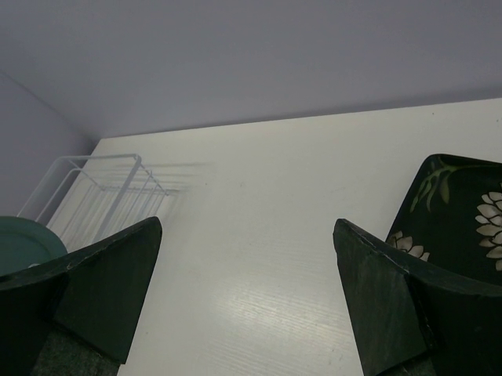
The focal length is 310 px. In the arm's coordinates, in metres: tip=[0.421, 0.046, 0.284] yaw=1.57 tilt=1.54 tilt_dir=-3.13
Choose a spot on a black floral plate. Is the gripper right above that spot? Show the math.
Black floral plate: pixel (447, 225)
Spot straight below the gripper: (363, 335)
Error right in the image ≈ 0.118 m
Error up in the image ≈ 0.102 m
Image right, in the arm's axes = (cos(yaw), sin(yaw)) = (cos(1.57), sin(1.57)) = (0.001, 1.000)
Image up, in the arm's axes = (-sin(yaw), cos(yaw)) = (-1.000, 0.001)
Move = error right × image right + error up × image up = 0.118 × (0.001, 1.000) + 0.102 × (-1.000, 0.001) = (-0.102, 0.118) m
New position = tip + move = (0.421, 0.046) + (-0.102, 0.118) = (0.319, 0.164) m
Length of the move = √((-0.102)² + 0.118²) = 0.156 m
Lined up (within 0.02 m)? 0.156 ≥ 0.02, so no
